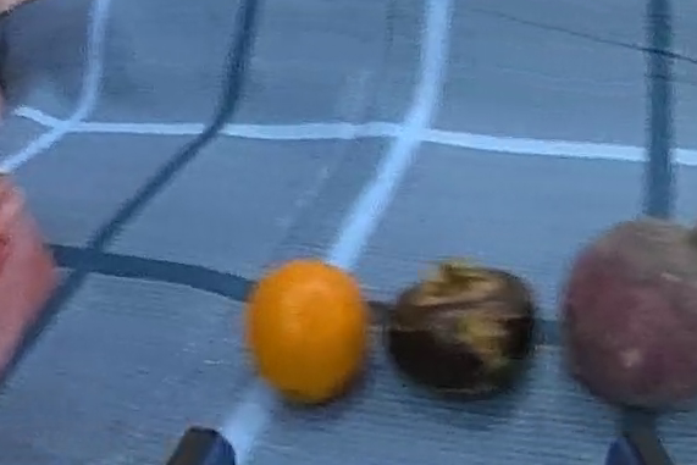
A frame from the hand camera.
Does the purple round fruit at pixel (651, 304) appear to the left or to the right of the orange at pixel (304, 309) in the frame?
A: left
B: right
B
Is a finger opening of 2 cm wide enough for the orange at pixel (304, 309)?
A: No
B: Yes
A
